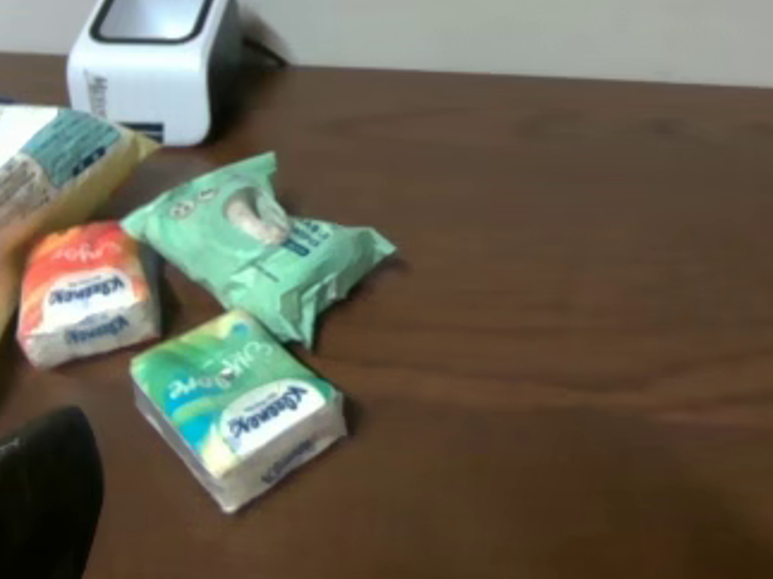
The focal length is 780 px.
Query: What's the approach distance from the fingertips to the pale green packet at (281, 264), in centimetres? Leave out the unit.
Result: 22.2
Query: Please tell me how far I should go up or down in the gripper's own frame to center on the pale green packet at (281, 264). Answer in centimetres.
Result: down by 9.7
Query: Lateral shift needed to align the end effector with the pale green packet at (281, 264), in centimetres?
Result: left by 8.9
